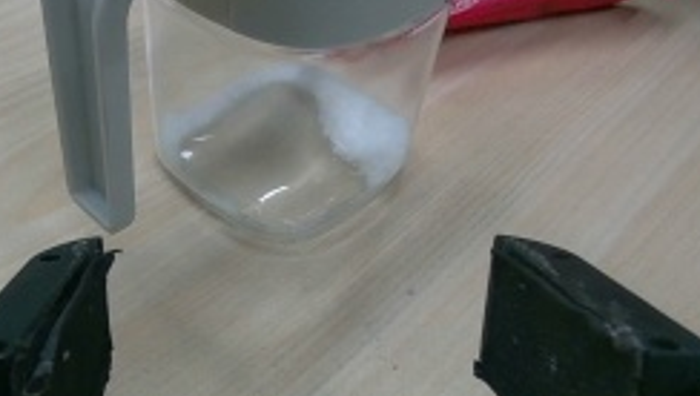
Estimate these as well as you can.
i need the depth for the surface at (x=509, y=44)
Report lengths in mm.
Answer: 300 mm.
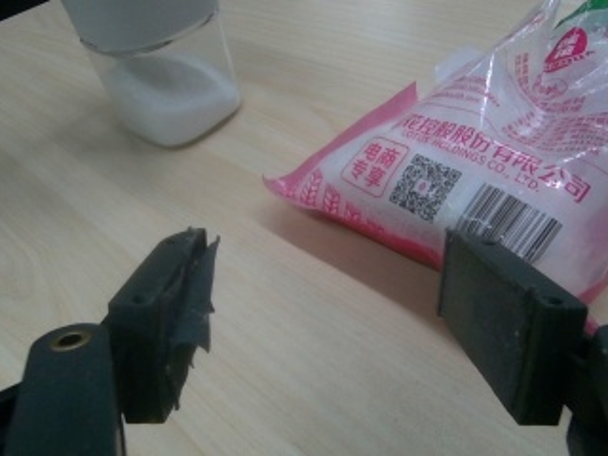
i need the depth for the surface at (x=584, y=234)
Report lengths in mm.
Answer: 140 mm.
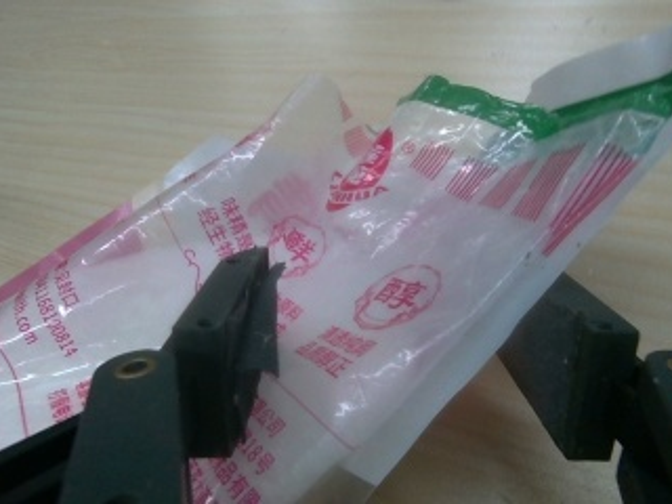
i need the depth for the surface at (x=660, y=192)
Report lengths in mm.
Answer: 146 mm.
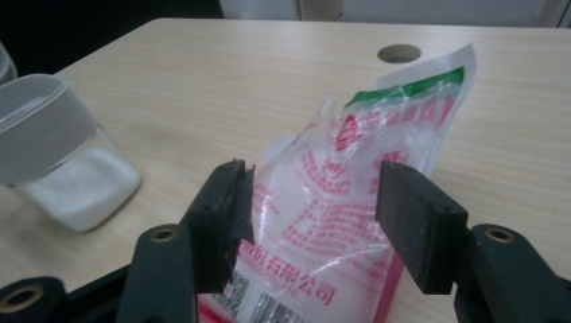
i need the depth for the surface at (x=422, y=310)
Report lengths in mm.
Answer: 162 mm.
